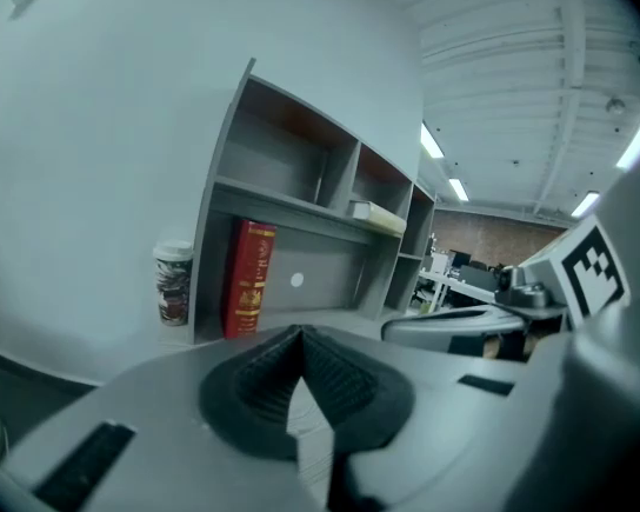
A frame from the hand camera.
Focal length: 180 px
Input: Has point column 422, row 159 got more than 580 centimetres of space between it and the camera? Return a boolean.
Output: false
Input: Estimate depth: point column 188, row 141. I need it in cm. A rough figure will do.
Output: 27 centimetres
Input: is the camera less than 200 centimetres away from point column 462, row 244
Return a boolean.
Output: false
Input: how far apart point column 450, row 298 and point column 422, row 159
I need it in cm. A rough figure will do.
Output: 258 centimetres
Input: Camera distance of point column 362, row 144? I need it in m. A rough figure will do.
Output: 0.39 metres
